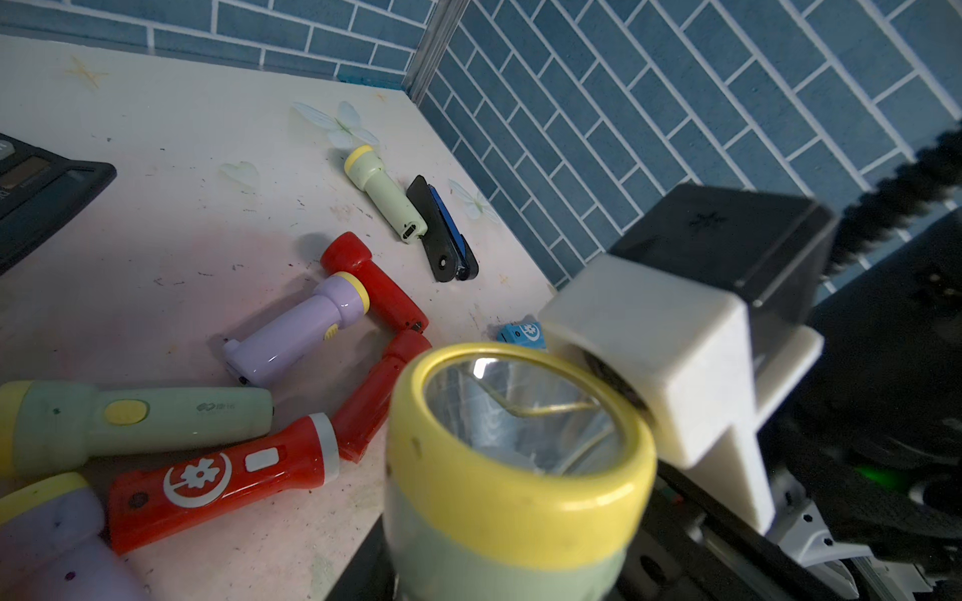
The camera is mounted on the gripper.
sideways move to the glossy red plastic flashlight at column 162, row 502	left 17 centimeters
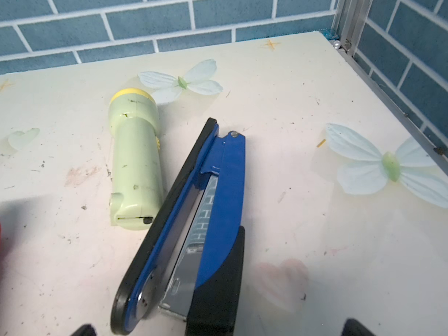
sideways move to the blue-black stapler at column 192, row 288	left 1 centimeter
